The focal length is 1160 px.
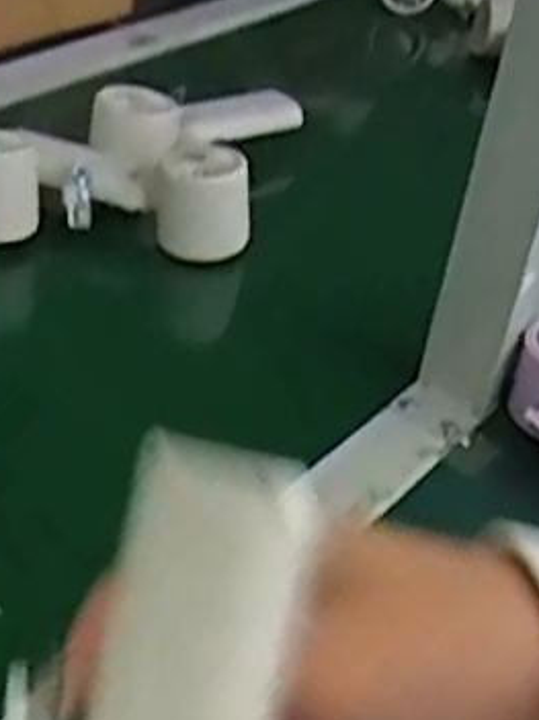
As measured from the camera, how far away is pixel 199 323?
28.71 inches

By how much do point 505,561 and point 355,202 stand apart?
998 mm

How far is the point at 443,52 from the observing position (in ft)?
3.65

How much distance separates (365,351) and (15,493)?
629 millimetres

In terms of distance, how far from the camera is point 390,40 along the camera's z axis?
1.11 meters

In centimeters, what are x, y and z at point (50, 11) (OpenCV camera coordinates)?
(-17.3, -27.6, 90.3)

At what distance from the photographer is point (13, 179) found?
66.4 cm

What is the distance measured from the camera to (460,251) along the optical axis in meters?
0.57

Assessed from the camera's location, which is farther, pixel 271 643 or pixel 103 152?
pixel 103 152

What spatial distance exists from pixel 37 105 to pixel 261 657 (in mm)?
735

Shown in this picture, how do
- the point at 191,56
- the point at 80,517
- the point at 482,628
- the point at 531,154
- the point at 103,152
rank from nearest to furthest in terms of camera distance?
1. the point at 482,628
2. the point at 531,154
3. the point at 103,152
4. the point at 80,517
5. the point at 191,56

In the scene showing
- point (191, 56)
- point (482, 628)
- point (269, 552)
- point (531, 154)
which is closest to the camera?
point (269, 552)

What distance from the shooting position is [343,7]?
1.12 metres

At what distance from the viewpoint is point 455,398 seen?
0.60 m

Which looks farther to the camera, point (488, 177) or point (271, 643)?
point (488, 177)

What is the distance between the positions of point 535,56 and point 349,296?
841 mm

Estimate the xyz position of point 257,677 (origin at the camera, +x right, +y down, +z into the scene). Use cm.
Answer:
(-0.3, 6.9, 25.4)

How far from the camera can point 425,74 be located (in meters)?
1.13

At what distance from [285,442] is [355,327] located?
2.015 feet

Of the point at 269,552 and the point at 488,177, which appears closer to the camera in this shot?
the point at 269,552

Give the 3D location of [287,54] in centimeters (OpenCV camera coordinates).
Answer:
(1.8, -30.7, 116.1)

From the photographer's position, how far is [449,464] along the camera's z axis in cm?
58.0

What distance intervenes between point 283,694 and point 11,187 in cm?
47.3
